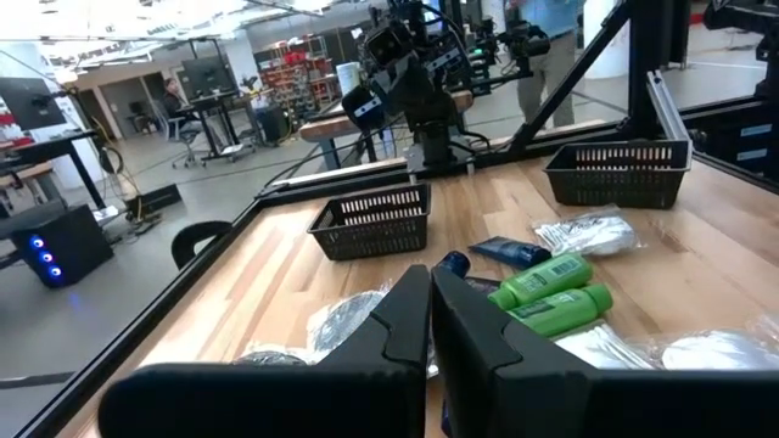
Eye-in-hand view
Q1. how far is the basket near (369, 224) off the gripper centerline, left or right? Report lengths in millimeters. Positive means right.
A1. -39

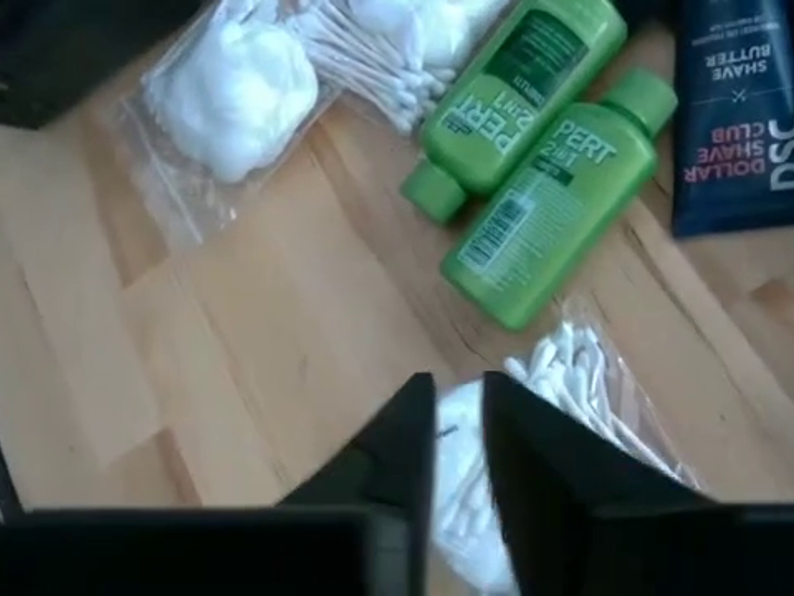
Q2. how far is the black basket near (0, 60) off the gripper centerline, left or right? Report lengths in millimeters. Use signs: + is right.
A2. -193

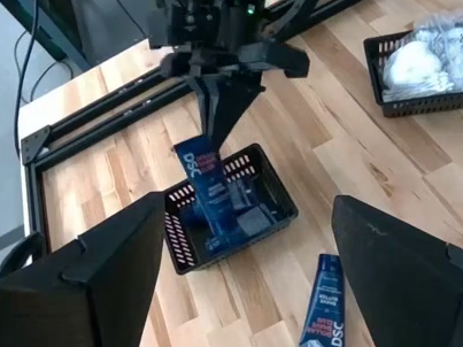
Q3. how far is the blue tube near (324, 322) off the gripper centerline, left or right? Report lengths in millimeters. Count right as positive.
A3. 103

